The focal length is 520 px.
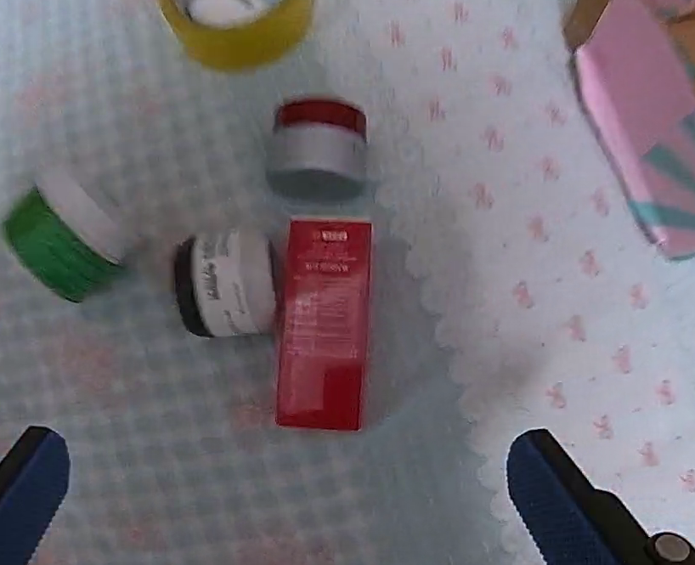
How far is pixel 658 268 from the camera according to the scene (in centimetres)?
27.5

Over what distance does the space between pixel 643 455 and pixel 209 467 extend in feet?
0.825

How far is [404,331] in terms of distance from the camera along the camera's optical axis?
27.8 centimetres

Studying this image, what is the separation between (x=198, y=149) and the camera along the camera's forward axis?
0.298 m

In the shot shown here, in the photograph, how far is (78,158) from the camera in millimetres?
296

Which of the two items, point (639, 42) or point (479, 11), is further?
point (479, 11)

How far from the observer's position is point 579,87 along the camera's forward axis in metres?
0.296

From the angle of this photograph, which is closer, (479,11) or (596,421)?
(596,421)

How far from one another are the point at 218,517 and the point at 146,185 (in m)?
0.201

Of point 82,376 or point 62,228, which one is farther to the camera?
point 82,376

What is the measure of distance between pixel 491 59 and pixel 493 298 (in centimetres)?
15.0

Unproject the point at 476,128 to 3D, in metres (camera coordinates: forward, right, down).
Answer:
(0.293, 0.078, -0.090)

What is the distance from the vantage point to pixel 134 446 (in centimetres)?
26.9

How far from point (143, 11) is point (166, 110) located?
0.293 feet

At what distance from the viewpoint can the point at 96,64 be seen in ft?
1.004

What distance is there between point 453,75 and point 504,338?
16.0 centimetres

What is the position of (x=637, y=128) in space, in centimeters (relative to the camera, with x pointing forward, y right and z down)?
(26.5, 17.4, -8.9)

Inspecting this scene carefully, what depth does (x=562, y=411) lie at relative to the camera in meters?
0.266

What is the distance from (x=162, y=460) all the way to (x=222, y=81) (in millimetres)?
233

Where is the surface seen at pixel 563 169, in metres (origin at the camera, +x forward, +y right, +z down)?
(0.287, 0.131, -0.066)

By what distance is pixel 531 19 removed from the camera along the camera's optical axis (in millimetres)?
303
